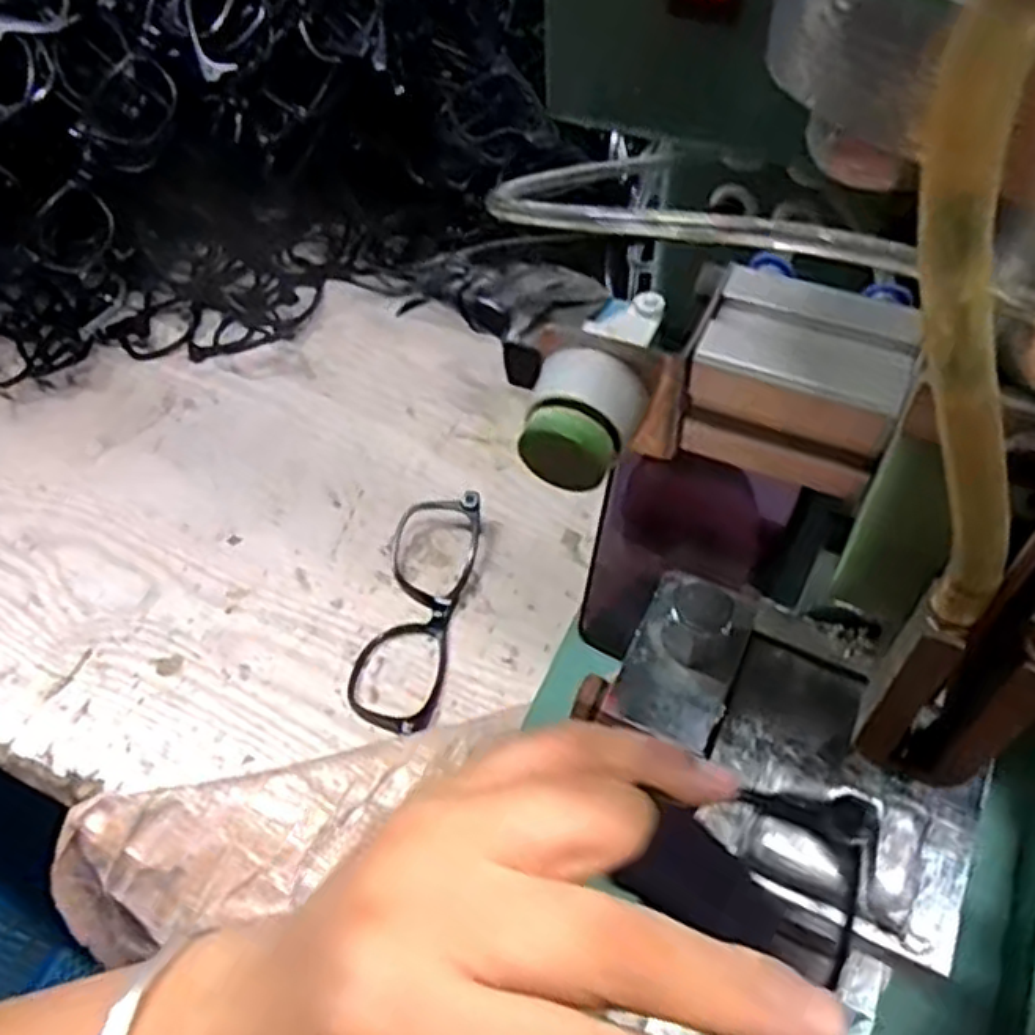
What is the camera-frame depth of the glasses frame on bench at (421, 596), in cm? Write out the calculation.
Edges: (469, 490), (392, 734)
Physical span across the view: about 13.8 cm
Apparent span = sqrt((469 - 392)^2 + (734 - 490)^2) = 256 px
Focal length: about 900 px
Distance from the camera = focal length * physical span / apparent span = 900 * 13.8 / 256 = 48.5 cm
